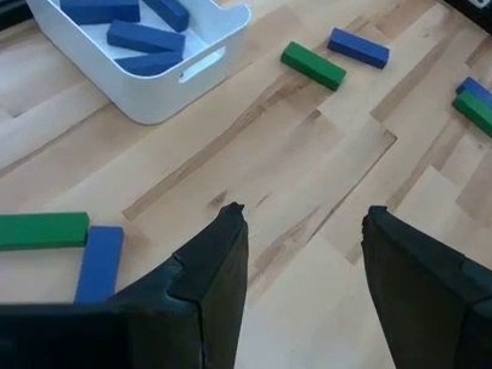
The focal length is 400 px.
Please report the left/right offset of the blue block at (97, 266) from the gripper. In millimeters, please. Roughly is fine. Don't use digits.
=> left one hundred thirty-nine millimetres
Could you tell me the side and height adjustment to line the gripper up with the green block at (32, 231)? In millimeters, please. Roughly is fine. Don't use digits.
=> left one hundred ninety millimetres; down ninety-nine millimetres
